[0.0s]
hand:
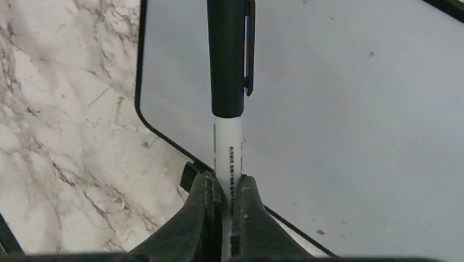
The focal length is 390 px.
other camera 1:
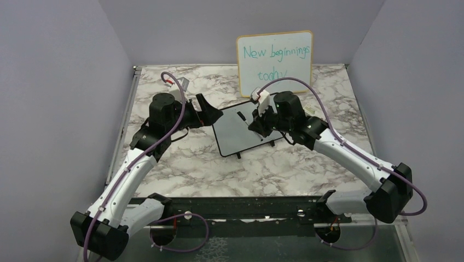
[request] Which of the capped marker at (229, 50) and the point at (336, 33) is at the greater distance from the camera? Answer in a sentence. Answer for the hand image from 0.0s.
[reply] I'd go with the point at (336, 33).
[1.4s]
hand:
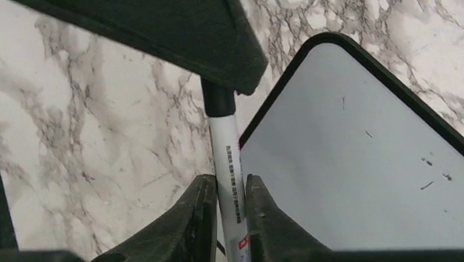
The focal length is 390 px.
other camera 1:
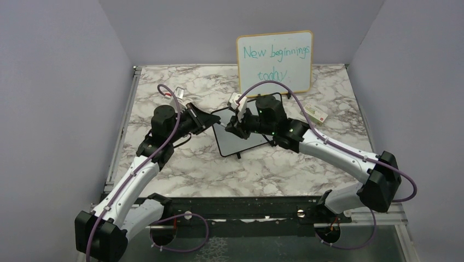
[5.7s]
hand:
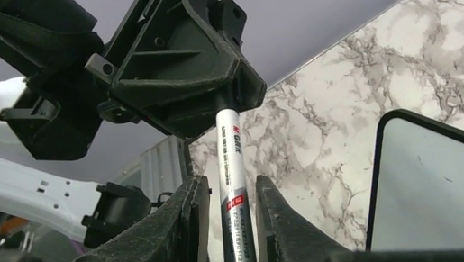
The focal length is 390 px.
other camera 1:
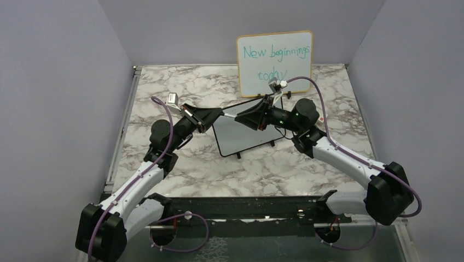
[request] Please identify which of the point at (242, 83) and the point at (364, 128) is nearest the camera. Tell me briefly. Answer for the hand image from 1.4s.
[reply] Looks like the point at (242, 83).
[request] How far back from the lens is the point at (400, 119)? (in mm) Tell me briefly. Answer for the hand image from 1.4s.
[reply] About 196 millimetres from the camera.
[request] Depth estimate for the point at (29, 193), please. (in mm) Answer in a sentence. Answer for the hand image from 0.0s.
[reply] The point at (29, 193) sits about 365 millimetres away.
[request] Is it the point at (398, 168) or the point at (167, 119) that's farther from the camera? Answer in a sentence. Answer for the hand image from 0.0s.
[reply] That's the point at (167, 119).
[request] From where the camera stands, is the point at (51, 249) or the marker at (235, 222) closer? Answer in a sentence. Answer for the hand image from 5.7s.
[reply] The marker at (235, 222) is closer.
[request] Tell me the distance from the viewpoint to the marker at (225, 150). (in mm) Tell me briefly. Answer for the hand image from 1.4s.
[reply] Looks like 135 millimetres.
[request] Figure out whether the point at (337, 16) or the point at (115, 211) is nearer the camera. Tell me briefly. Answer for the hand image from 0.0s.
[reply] The point at (337, 16), it seems.
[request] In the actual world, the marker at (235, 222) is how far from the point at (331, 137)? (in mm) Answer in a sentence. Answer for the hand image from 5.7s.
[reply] That's roughly 440 millimetres.
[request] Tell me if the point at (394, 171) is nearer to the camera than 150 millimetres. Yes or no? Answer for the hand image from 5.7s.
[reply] No.
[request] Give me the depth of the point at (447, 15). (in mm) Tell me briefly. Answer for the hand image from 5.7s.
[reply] About 573 millimetres.
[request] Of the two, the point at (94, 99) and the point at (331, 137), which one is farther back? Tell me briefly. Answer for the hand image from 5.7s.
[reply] The point at (331, 137), I'd say.
